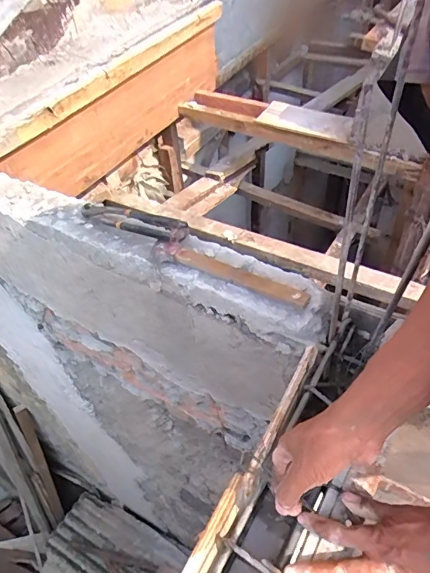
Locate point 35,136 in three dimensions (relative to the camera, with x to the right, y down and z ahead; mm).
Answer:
(-494, -412, 1234)

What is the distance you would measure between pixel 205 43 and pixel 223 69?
0.814 feet

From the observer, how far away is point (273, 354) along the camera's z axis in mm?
715

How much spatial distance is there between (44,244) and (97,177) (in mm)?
776

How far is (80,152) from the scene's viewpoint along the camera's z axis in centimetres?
143.7

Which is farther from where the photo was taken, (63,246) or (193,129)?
(193,129)

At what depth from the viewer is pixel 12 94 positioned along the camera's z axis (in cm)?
130.2

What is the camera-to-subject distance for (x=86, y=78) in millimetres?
1361

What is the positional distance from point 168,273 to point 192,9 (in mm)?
1560

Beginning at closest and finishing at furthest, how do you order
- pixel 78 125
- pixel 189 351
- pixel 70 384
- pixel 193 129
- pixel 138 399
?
pixel 189 351 < pixel 138 399 < pixel 78 125 < pixel 70 384 < pixel 193 129

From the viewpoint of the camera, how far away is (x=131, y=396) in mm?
1274

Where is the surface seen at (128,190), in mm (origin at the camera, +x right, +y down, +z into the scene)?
(-383, -423, 1978)

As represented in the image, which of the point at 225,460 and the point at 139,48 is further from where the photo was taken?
the point at 139,48

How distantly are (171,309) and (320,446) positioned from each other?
43.0cm

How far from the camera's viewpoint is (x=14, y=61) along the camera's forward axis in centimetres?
139.7

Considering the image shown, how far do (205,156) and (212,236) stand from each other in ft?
3.40

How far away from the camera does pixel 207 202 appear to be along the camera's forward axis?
77.35 inches

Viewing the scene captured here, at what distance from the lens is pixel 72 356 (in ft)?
4.41

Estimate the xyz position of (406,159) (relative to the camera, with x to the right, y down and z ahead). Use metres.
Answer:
(0.640, -0.423, 1.478)

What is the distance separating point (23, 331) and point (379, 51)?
139.7cm

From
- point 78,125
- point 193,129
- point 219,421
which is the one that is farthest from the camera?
point 193,129

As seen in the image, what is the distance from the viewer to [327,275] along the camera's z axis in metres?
1.47

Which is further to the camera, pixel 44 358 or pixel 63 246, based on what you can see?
pixel 44 358
